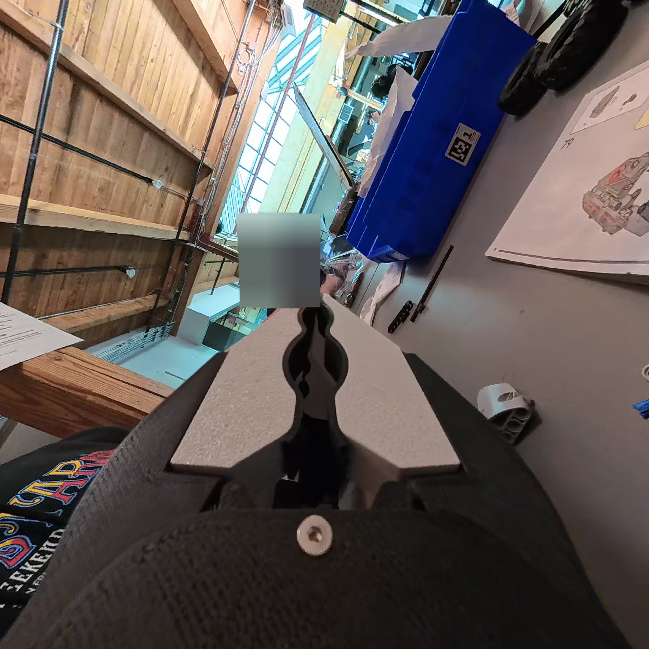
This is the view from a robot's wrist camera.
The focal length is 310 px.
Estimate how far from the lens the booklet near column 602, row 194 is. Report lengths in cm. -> 17.0 cm
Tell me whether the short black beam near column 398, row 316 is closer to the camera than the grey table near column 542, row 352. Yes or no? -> no
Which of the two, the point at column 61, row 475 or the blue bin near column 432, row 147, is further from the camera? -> the blue bin near column 432, row 147
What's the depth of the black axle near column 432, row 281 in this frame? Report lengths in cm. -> 35.6 cm
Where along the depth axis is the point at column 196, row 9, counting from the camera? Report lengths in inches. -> 125.8 in
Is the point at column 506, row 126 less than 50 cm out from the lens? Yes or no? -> yes
